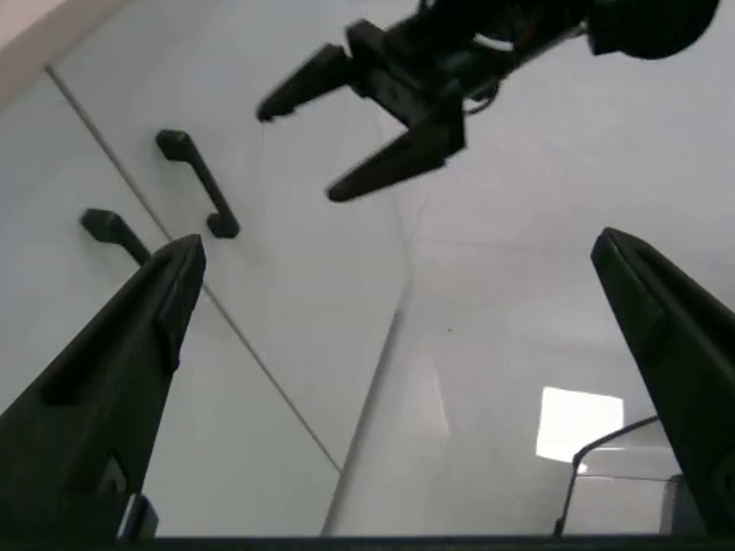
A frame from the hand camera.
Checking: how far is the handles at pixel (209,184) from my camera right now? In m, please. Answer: roughly 0.403 metres
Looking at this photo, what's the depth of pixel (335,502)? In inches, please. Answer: roughly 33.2 inches
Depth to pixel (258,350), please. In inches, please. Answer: roughly 21.1 inches
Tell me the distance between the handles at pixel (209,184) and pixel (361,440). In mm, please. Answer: roughly 627 millimetres
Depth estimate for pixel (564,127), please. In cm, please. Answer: roughly 129.5 centimetres
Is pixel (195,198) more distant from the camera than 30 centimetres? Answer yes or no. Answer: yes
